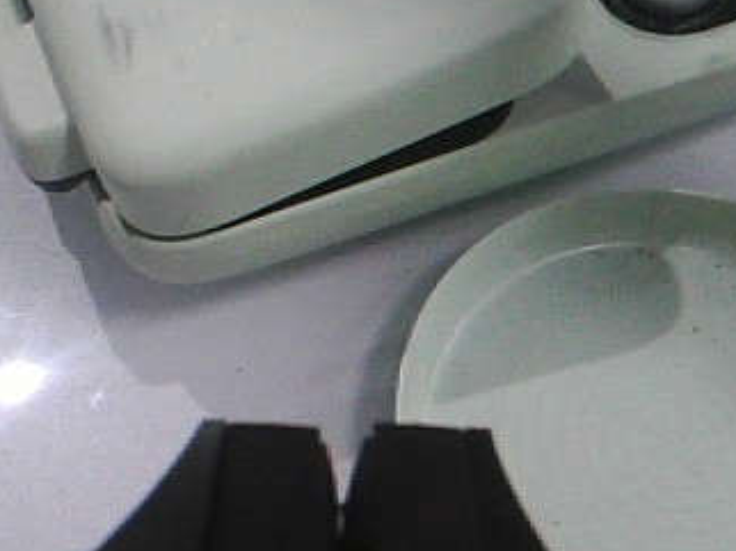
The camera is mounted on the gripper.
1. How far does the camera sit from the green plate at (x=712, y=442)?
14.9 inches from the camera.
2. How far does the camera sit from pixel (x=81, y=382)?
15.3 inches from the camera.
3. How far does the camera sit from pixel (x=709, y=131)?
17.8 inches from the camera.
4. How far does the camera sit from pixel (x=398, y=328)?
15.9 inches from the camera.
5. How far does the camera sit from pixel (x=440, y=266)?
16.5 inches from the camera.
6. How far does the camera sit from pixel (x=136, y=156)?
12.9 inches from the camera.
